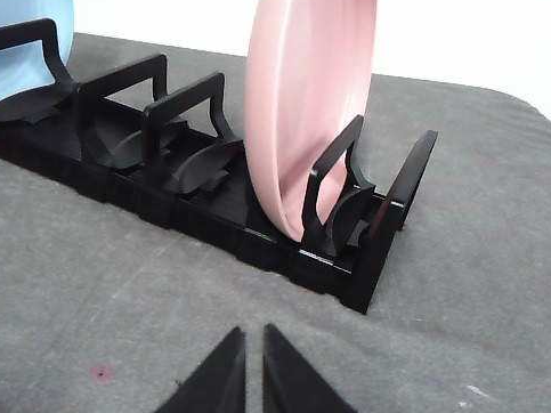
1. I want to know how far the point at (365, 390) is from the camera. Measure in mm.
263 millimetres
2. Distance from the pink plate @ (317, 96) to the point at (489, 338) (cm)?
19.9 centimetres
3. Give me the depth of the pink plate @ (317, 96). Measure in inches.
15.1 inches
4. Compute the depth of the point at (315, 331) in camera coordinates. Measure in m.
0.292 metres
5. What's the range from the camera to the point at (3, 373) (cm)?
23.2 centimetres
